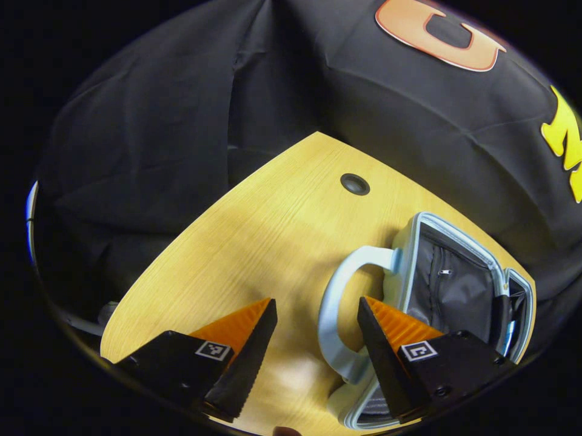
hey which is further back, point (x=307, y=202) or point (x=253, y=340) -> point (x=307, y=202)
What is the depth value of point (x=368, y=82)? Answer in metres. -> around 0.257 m
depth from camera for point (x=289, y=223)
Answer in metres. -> around 0.233 m
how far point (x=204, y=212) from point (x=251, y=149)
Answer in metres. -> around 0.339 m
